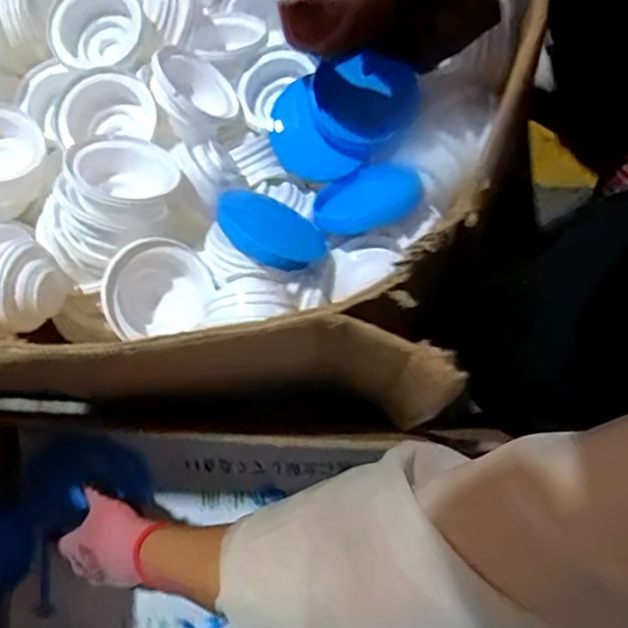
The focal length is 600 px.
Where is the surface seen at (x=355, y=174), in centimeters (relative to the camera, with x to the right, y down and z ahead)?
(3.1, -10.6, 47.6)

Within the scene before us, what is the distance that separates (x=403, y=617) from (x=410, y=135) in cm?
34.2

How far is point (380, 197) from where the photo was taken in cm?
47.8

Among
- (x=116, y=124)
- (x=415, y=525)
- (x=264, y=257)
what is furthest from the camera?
(x=116, y=124)

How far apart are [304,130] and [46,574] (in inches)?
20.83

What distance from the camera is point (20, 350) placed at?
30.2 cm

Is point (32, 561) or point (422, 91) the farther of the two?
point (32, 561)

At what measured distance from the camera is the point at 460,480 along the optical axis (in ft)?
0.916

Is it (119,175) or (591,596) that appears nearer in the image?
(591,596)

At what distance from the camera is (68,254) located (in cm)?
39.7

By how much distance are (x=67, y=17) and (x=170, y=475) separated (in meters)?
0.445

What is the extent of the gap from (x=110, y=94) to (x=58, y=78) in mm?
69

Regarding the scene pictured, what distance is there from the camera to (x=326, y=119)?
47.1 centimetres

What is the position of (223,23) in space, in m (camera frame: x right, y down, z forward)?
(-0.082, -0.253, 0.541)

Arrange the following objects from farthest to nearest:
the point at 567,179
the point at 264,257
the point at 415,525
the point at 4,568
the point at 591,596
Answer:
the point at 567,179, the point at 4,568, the point at 264,257, the point at 415,525, the point at 591,596

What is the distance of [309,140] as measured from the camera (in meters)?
0.483

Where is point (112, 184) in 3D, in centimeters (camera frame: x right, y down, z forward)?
(-14.3, -9.0, 41.7)

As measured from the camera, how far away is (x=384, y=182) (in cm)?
47.7

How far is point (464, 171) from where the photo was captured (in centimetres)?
47.1

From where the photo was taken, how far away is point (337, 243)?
0.454 metres

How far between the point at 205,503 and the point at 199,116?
408 millimetres

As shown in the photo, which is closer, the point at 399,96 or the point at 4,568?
the point at 399,96

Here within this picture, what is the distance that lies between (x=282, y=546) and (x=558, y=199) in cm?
63.6
